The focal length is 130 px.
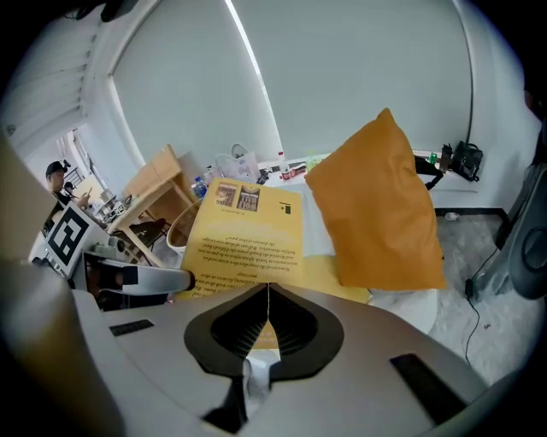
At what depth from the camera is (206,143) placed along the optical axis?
41.56 inches

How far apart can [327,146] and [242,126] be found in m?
0.697

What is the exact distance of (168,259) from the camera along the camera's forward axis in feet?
4.365

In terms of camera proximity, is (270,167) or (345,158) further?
(270,167)

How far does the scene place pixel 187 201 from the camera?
117.8 centimetres

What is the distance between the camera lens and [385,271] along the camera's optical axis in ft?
0.936

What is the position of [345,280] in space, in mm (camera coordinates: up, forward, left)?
(-237, 434, -292)

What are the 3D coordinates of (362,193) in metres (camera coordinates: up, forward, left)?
(0.072, 0.310, -0.256)

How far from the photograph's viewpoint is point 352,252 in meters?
0.364

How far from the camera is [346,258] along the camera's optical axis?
0.394m

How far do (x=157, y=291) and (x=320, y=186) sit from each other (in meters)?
0.496

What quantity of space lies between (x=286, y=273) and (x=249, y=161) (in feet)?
3.335

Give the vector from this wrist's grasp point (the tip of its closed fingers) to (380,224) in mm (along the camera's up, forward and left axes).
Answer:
(40, 173, -297)

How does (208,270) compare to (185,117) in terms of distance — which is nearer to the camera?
(208,270)

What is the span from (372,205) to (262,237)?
0.307m

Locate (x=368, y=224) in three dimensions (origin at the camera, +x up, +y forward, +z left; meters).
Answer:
(-0.013, 0.306, -0.271)

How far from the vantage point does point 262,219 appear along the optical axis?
200 mm

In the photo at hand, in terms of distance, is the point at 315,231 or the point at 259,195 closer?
the point at 259,195

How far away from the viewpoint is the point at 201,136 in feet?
3.301

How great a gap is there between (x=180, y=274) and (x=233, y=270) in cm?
6.5

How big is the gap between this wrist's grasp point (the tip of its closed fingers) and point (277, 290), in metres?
0.019

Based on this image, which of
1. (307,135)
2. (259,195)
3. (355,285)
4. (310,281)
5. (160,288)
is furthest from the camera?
(307,135)

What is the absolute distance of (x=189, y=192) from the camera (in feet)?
3.861

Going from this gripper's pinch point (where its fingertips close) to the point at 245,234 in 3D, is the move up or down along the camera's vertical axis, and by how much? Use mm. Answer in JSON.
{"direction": "up", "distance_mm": 31}

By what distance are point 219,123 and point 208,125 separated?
11.3cm

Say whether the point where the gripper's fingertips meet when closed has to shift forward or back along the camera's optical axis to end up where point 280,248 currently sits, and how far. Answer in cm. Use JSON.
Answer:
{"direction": "forward", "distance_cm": 8.0}

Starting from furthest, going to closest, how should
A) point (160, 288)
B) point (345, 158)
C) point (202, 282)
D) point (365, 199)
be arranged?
point (345, 158) → point (365, 199) → point (202, 282) → point (160, 288)
